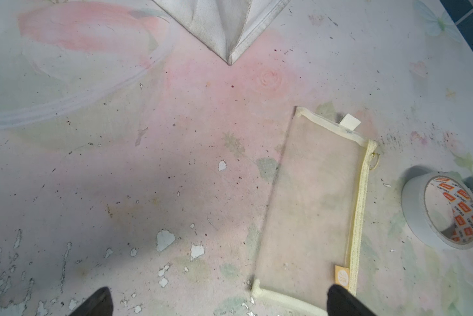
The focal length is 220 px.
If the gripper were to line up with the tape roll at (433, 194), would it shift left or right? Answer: right
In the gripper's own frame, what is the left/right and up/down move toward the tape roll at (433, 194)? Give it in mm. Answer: right: 303, down: 87
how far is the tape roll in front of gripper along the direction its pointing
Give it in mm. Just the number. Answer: 196
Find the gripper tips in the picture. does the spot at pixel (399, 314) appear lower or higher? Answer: lower
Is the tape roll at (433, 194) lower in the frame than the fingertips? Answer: no
